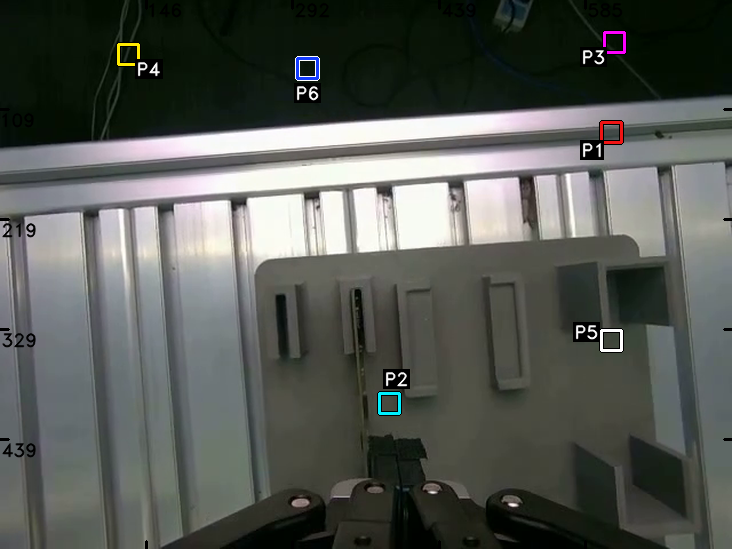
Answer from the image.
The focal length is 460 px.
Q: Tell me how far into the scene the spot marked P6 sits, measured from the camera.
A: 42.4 in
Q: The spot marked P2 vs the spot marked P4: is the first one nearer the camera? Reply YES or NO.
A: YES
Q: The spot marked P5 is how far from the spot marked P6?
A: 40.6 in
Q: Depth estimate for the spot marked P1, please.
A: 10.0 in
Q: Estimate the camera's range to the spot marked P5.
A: 9.6 in
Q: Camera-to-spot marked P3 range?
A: 43.9 in
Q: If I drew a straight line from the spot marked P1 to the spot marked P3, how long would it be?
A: 43.7 in
